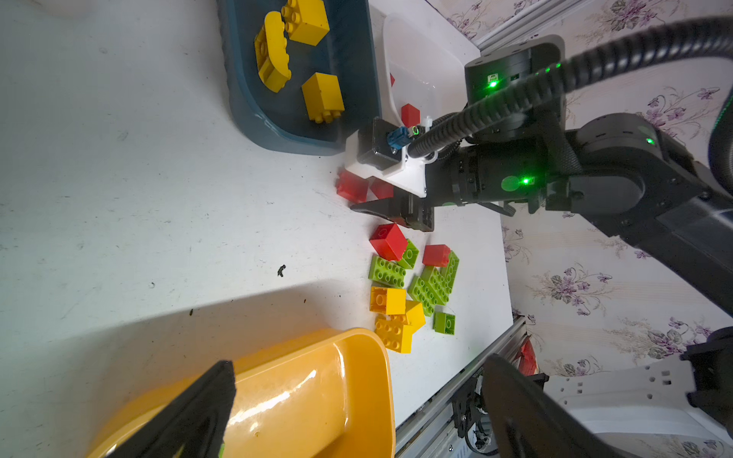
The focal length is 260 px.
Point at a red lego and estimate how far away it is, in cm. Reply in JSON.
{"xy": [388, 241], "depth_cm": 34.4}
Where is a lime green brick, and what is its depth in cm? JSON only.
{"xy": [385, 272], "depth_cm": 36.5}
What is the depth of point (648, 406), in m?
0.29
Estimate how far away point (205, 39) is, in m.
0.24
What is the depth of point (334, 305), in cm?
31.4
